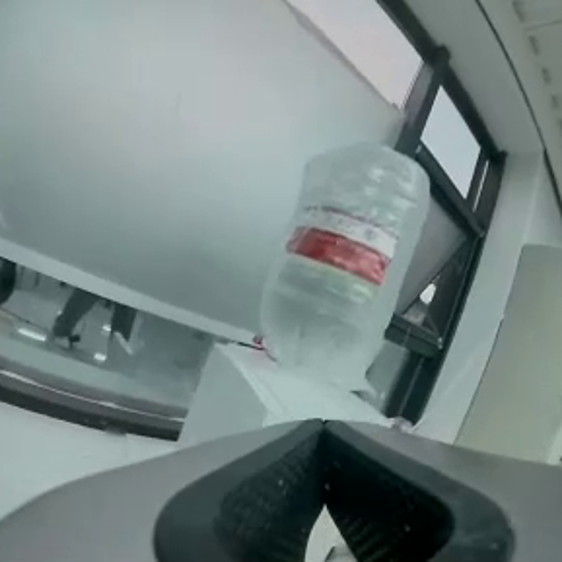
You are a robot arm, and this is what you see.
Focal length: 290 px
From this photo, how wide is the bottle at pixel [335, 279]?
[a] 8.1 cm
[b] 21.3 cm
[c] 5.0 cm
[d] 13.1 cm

b

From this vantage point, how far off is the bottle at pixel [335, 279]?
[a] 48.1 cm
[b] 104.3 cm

a

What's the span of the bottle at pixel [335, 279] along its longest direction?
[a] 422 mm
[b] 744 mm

a

